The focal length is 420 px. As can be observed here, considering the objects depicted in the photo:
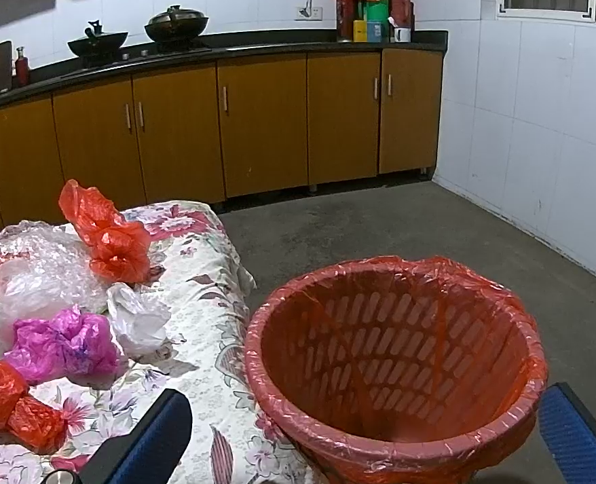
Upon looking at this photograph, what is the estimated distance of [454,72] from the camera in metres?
1.932

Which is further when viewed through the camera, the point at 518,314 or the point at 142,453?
the point at 518,314

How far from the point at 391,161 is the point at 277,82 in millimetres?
751

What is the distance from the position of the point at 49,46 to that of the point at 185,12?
2.806 ft

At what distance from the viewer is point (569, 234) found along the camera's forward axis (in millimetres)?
1421

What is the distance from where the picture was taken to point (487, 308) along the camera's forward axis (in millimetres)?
425

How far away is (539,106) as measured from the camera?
1.454 m

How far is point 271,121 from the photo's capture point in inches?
74.35

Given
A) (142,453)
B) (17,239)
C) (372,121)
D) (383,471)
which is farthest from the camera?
(372,121)

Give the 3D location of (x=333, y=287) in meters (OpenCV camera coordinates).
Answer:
(0.041, 0.052, 0.482)

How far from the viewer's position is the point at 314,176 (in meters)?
2.067

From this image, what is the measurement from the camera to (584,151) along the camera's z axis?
1280 mm

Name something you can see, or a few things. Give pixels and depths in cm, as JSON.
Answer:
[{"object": "red-lined basket", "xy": [394, 359], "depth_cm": 52.3}]

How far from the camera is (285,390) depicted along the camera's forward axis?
1.348 ft

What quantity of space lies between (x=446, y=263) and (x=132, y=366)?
373mm

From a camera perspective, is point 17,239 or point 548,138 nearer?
point 17,239

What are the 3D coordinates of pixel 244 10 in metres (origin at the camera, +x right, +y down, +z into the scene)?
(-0.349, -1.303, 2.105)

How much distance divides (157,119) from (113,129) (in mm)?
207
